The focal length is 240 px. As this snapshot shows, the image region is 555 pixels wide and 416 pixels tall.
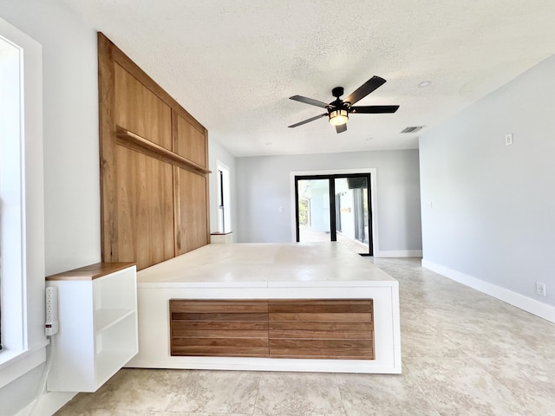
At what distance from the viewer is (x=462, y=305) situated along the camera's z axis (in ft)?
9.05

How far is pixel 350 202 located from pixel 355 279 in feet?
15.0

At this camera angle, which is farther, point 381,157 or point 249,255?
point 381,157

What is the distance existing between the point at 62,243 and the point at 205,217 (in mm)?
2378

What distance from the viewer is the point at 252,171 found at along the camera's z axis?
5906mm

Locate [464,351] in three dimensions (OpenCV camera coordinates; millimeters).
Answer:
(1479, 1136, 1871)

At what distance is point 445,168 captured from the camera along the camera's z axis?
3.91 metres

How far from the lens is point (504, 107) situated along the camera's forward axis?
2.74 m

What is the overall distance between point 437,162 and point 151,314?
4.68 metres

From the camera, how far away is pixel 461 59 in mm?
2164

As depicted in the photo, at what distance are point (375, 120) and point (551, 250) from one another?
2.51 metres

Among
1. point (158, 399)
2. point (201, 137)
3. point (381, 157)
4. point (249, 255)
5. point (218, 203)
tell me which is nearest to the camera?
point (158, 399)

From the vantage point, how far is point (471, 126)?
3283 millimetres

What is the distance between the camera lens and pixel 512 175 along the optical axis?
267 centimetres

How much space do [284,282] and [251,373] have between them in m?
0.67

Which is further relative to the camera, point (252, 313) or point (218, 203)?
point (218, 203)

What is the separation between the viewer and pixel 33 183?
1.22m

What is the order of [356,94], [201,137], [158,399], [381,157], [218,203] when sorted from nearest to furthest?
[158,399]
[356,94]
[201,137]
[218,203]
[381,157]

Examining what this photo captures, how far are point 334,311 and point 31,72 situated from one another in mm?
2219

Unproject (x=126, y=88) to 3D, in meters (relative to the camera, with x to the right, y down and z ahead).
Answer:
(-1.29, -1.02, 2.02)

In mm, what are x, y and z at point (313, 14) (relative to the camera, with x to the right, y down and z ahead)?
(245, -1318, 1607)

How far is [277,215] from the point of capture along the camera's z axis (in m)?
5.89
